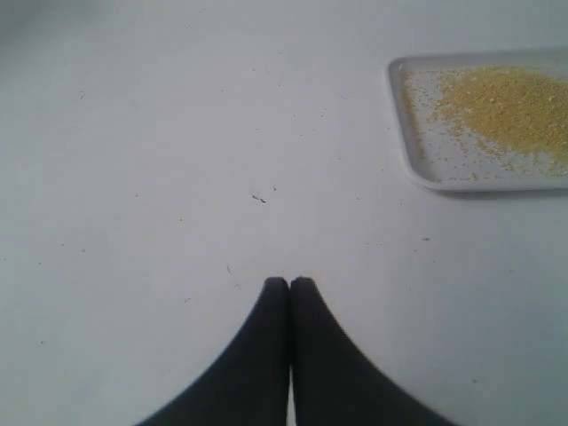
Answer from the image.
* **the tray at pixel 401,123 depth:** 0.408 meters
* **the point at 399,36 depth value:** 0.521 meters
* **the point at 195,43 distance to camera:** 0.545 meters
